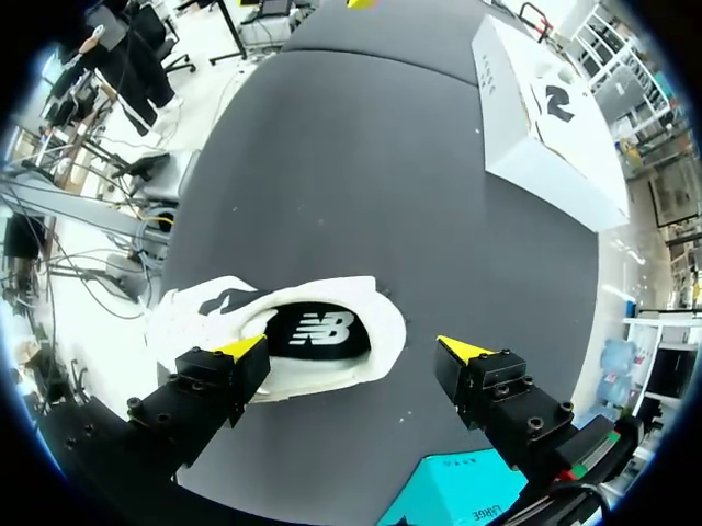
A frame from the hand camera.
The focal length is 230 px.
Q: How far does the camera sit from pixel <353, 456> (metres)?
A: Its depth is about 0.22 metres.
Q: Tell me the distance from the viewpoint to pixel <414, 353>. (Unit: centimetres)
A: Roughly 23 centimetres from the viewpoint.
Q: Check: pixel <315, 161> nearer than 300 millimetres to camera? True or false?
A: true
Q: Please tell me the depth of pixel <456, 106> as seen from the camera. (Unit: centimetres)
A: Pixel <456, 106> sits about 27 centimetres away.
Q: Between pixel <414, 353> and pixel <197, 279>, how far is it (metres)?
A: Estimated: 0.27 metres.
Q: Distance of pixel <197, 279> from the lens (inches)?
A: Somewhere near 9 inches.
